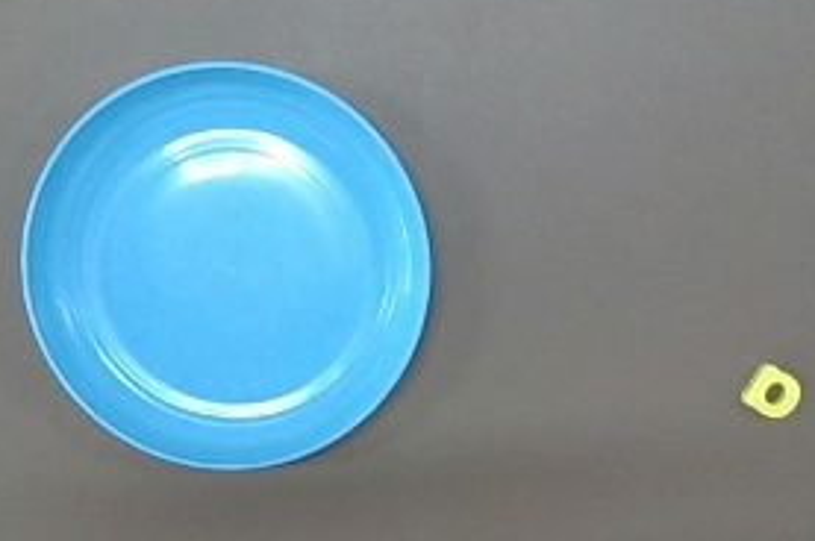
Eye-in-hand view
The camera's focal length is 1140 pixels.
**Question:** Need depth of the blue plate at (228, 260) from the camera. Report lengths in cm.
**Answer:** 56.9 cm.

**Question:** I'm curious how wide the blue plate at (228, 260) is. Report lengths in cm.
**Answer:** 19.5 cm.

